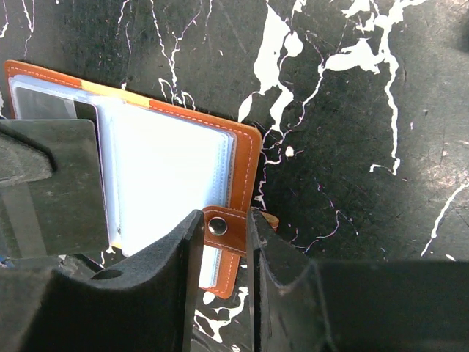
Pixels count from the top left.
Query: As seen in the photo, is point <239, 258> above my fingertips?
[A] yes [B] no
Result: [B]
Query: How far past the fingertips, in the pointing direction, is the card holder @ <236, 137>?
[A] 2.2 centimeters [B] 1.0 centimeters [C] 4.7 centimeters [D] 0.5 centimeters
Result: [A]
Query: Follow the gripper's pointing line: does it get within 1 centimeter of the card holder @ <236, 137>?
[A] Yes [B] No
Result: [B]
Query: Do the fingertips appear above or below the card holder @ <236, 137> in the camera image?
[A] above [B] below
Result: [B]
